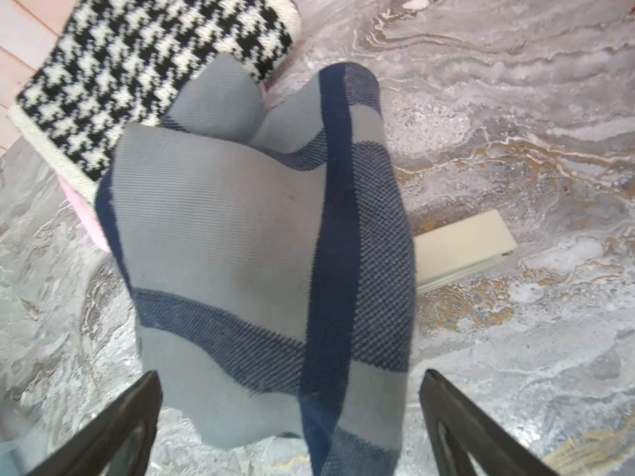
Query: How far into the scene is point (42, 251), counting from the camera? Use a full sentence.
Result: The distance from the camera to point (42, 251) is 31.4 centimeters.
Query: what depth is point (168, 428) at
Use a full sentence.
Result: Point (168, 428) has a depth from the camera of 22.0 centimeters.
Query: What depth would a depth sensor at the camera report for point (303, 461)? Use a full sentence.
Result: The depth of point (303, 461) is 18.9 centimeters.
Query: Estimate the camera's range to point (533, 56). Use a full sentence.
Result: In this image, the depth of point (533, 56) is roughly 21.1 centimeters.
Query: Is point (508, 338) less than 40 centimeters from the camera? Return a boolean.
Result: true
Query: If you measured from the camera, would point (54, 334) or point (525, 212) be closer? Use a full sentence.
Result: Looking at point (54, 334) and point (525, 212), the camera sits closer to point (525, 212).
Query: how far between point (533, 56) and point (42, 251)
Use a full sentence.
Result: The actual distance between point (533, 56) and point (42, 251) is close to 54.6 centimeters.
